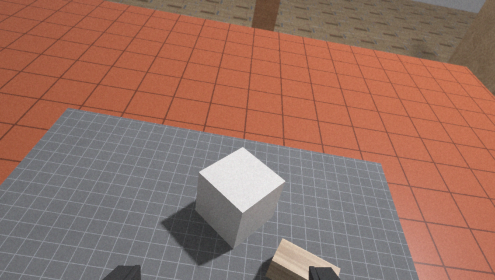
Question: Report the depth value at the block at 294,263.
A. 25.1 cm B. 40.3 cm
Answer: A.

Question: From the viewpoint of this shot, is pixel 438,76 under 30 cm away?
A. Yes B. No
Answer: B.

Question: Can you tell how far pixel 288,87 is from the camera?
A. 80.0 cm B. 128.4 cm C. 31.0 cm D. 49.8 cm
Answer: D.

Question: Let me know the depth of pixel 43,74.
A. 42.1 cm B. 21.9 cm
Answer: A.

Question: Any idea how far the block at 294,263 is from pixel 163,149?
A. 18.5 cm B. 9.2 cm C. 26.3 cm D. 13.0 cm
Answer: A.

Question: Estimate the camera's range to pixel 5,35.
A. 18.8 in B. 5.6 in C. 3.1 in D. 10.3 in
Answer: A.

